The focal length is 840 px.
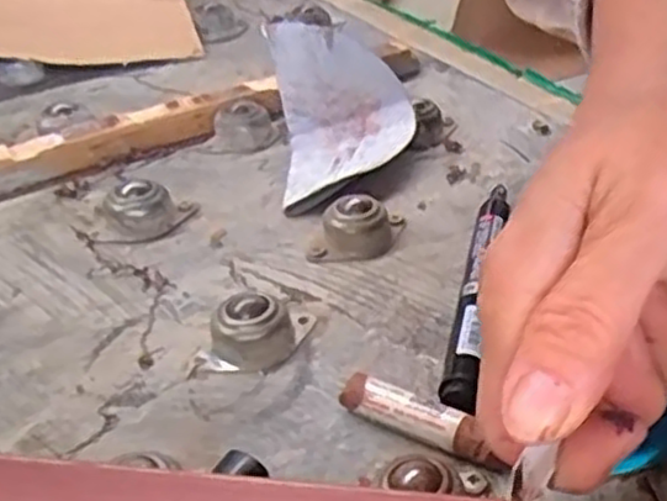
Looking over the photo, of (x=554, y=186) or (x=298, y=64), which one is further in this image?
(x=298, y=64)

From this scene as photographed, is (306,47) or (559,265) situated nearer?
(559,265)

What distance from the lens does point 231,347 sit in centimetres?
29.7

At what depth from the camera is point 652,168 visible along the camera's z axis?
169mm

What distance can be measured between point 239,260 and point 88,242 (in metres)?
0.068

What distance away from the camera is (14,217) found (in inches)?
15.63

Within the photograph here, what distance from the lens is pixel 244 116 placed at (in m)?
0.433

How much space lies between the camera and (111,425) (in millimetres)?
281

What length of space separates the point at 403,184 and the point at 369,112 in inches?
1.84

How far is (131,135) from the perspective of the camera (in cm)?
43.3

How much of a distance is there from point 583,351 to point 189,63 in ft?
1.351

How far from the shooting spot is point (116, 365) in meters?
0.306

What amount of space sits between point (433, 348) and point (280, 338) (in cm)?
5.3

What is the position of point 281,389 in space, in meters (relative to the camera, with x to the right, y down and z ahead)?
(-0.016, 0.047, 0.286)

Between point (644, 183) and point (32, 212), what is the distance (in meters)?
0.300

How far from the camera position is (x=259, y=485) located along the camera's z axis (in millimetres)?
198

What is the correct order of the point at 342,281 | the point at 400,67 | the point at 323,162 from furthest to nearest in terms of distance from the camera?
the point at 400,67 → the point at 323,162 → the point at 342,281

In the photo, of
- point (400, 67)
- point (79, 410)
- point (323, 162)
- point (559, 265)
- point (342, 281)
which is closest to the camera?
point (559, 265)

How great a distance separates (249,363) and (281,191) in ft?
0.399

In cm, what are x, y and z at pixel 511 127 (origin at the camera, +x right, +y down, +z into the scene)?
(9.3, -6.4, 43.5)

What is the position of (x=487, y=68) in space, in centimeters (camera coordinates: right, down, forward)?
(9.9, -11.5, 53.2)

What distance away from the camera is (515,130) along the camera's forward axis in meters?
0.433

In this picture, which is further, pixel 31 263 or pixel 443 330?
pixel 31 263
